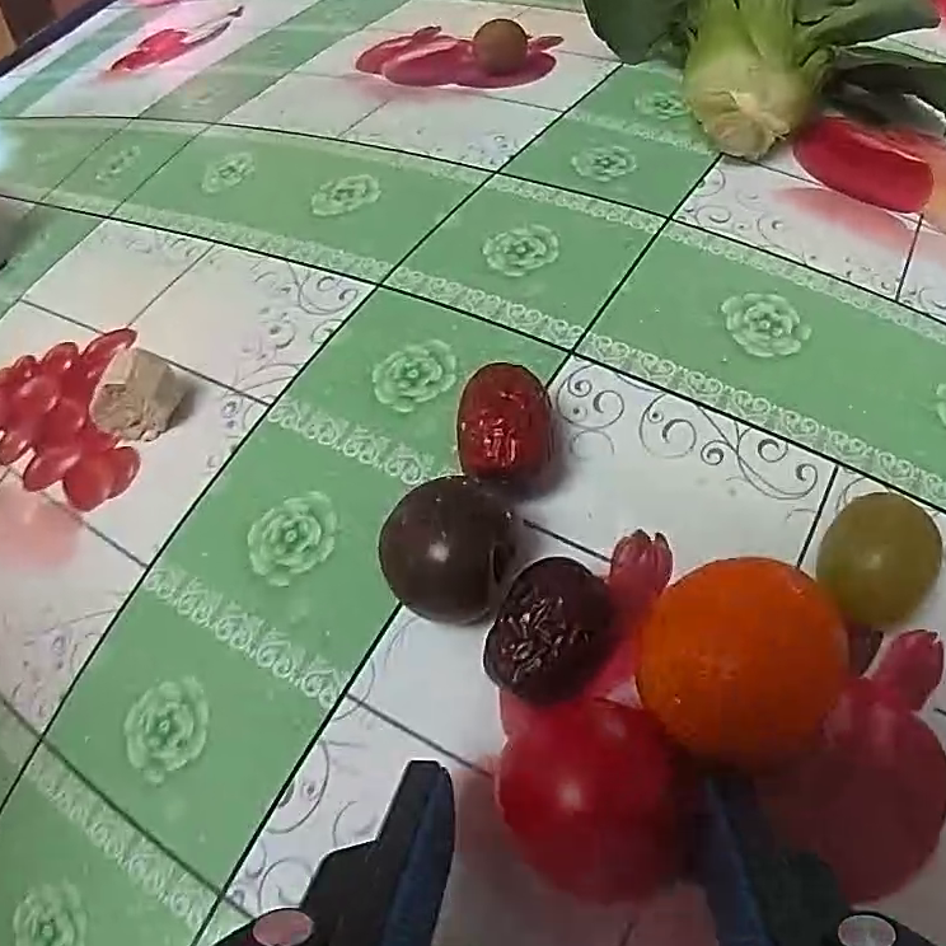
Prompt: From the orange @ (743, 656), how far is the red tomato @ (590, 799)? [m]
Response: 0.031

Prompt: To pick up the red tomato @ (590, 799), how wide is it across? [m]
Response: 0.027

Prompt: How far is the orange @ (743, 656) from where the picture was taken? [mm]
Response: 115

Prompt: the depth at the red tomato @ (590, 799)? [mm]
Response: 111

